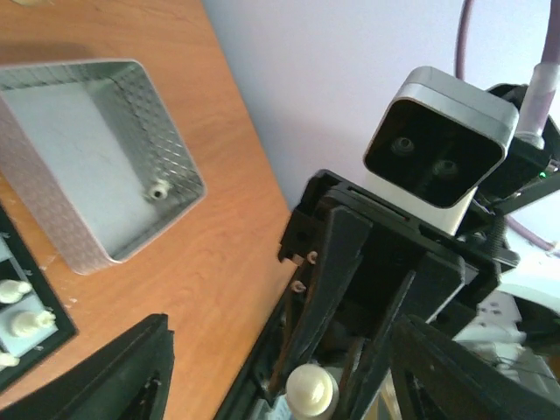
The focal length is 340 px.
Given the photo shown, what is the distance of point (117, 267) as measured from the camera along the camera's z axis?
34.1cm

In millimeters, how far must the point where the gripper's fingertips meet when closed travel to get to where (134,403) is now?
40

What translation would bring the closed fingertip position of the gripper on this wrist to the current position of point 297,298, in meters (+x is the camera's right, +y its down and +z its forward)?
(0.009, 0.010, 0.078)

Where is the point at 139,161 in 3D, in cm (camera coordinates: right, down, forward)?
(-16.3, -5.9, 40.3)

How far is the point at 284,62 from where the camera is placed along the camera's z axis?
2.337 feet

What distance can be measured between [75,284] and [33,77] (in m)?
0.18

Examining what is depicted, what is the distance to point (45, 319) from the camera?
0.23 metres

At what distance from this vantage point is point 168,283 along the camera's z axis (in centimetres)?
39.5

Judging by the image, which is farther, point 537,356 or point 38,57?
point 537,356

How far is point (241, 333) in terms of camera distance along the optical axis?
0.49m

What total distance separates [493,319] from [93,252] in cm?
45.0

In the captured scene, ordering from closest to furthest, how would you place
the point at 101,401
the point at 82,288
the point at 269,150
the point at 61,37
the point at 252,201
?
the point at 101,401
the point at 82,288
the point at 61,37
the point at 252,201
the point at 269,150

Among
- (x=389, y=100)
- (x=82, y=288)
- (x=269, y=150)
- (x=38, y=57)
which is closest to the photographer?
(x=82, y=288)

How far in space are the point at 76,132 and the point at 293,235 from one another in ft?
0.88

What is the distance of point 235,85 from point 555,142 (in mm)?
597

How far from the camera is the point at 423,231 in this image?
17.2 centimetres

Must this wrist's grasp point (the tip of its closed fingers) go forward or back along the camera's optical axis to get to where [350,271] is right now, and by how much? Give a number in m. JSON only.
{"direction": "forward", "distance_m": 0.046}

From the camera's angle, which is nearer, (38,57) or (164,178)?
(38,57)

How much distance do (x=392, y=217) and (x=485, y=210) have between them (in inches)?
4.25

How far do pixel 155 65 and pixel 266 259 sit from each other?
0.36 meters

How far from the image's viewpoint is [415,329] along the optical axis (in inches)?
3.26

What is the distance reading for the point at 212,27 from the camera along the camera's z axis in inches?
26.37

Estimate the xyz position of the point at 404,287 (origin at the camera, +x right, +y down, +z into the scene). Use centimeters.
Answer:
(5.2, 3.1, 14.0)

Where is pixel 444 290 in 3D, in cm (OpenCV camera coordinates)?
(6.9, 3.3, 14.1)

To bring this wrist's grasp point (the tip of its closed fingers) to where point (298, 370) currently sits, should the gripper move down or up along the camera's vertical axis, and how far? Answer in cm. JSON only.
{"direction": "down", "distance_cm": 2.0}

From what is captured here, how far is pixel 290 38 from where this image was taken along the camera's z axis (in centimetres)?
69.4

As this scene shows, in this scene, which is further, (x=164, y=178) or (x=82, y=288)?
(x=164, y=178)
